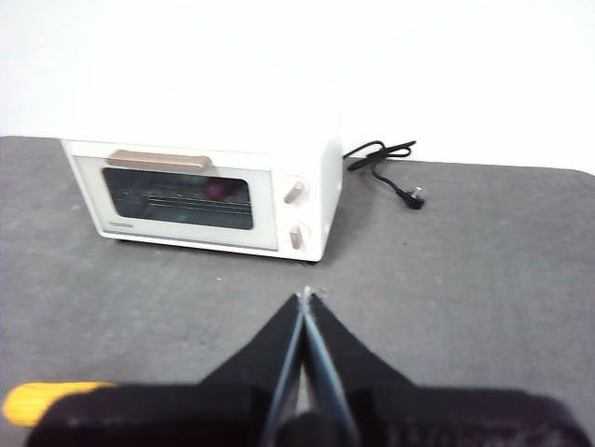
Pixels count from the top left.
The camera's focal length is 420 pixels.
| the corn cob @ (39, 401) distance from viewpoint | 43.8 cm |
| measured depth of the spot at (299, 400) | 46.7 cm |
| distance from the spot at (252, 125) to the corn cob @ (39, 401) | 39.7 cm |
